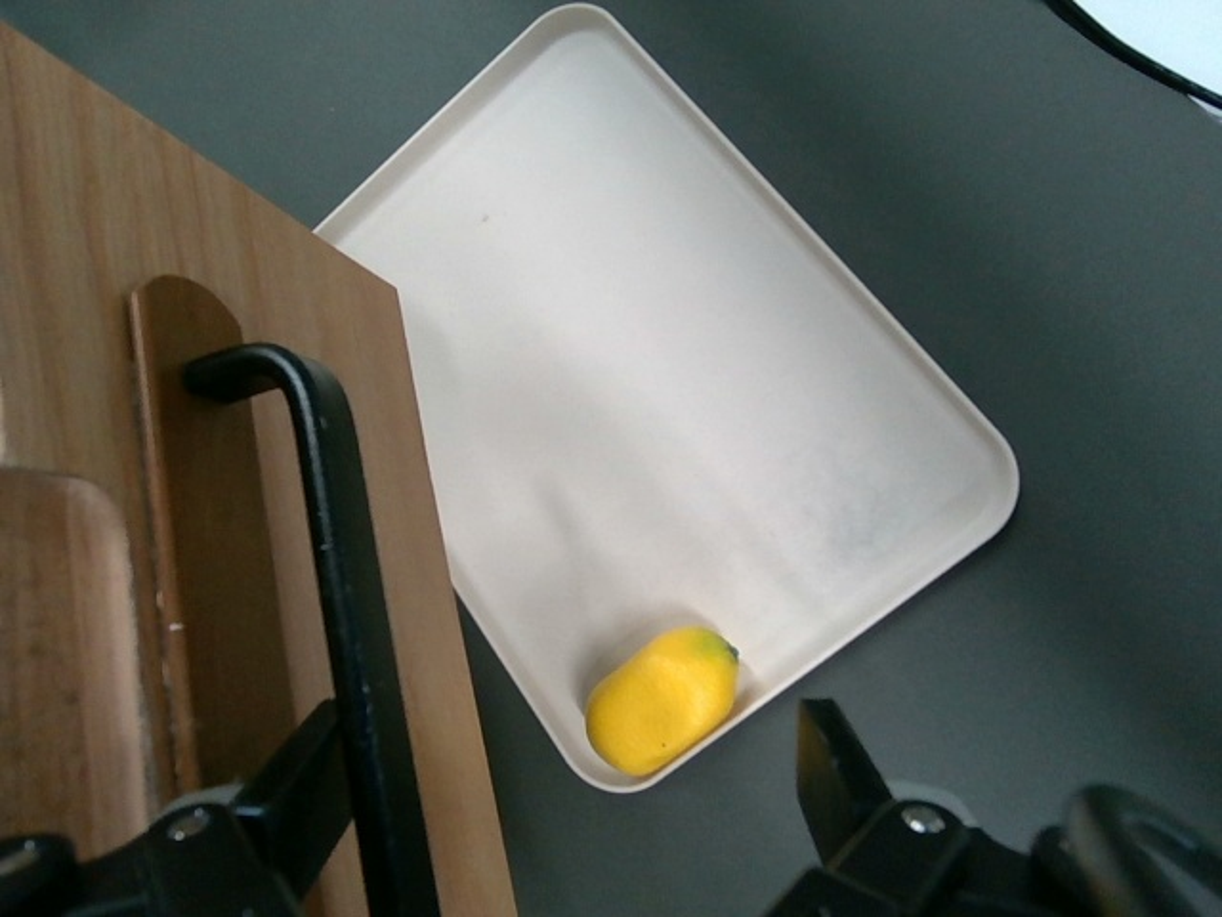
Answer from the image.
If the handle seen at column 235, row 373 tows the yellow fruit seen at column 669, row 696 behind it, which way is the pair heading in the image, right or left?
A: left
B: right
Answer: A
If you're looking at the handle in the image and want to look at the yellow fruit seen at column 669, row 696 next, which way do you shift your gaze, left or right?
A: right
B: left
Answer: A
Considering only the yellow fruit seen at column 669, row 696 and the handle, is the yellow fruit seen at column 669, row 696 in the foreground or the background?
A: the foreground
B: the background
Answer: B
